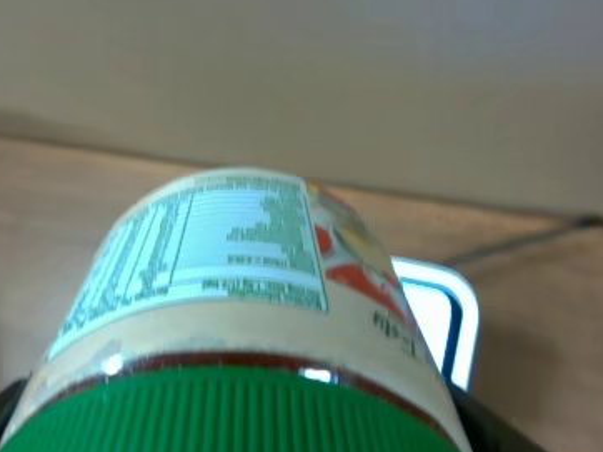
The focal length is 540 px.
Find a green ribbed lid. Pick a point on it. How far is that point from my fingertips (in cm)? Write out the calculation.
Where the fingertips would meet: pixel (237, 407), depth ~ 9.5 cm
Green ribbed lid: pixel (189, 437), depth ~ 5.6 cm
Forward = object depth - fingertip depth = 5.6 - 9.5 = -3.9 cm
Right of the fingertips ~ -0.5 cm
Down from the fingertips ~ -1.1 cm
Distance = sqrt(forward**2 + right**2 + down**2) = sqrt((-3.9)**2 + (-0.5)**2 + (-1.1)**2) = 4.1 cm
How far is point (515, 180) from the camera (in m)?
0.37
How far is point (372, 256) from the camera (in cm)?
9.3
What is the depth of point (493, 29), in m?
0.27
